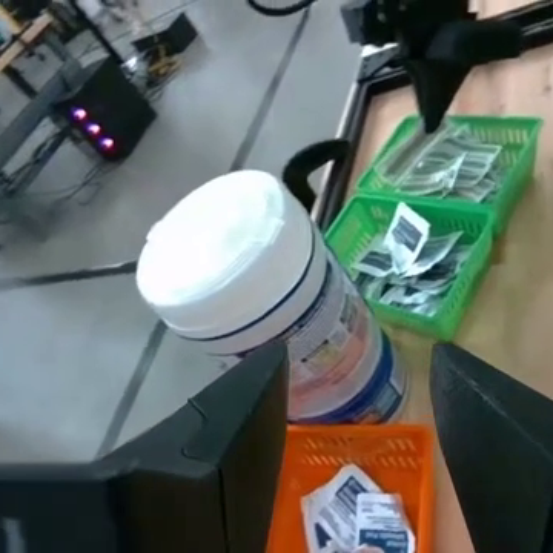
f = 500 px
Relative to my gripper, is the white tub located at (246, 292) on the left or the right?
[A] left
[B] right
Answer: A
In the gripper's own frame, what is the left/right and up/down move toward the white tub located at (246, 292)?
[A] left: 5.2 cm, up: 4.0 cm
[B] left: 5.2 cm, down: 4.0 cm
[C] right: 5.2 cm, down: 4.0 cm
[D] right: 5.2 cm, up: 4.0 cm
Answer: B
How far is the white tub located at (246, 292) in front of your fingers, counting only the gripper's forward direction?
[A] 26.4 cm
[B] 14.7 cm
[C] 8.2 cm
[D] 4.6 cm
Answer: B
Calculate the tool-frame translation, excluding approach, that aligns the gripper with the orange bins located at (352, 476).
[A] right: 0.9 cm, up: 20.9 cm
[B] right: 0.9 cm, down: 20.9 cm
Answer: B
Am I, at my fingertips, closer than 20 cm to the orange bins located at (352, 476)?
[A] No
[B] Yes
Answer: A
